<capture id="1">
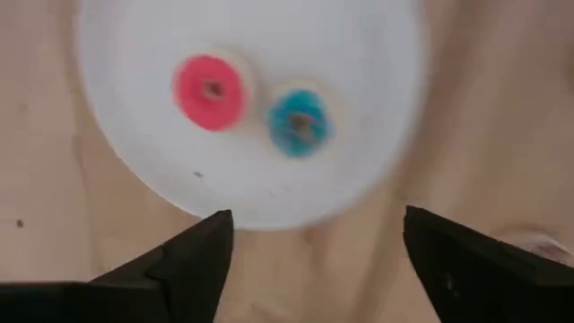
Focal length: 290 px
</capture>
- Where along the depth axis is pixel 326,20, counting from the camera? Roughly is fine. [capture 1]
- It's 7 in away.
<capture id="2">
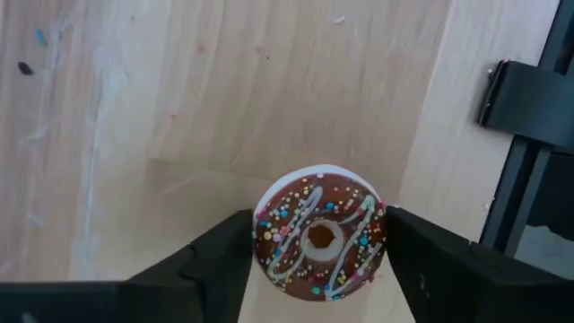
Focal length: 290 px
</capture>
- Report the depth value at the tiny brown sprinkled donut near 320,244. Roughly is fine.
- It's 4 in away.
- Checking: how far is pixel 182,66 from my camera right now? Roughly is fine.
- About 4 in from the camera.
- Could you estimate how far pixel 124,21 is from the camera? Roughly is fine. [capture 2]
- I'd say 4 in.
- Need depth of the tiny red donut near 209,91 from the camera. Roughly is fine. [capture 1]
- Roughly 8 in from the viewpoint.
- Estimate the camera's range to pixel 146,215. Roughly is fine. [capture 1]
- It's about 10 in away.
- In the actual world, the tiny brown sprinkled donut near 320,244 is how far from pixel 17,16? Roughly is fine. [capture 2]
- ~5 in
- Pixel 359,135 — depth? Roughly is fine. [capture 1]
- Pixel 359,135 sits about 8 in away.
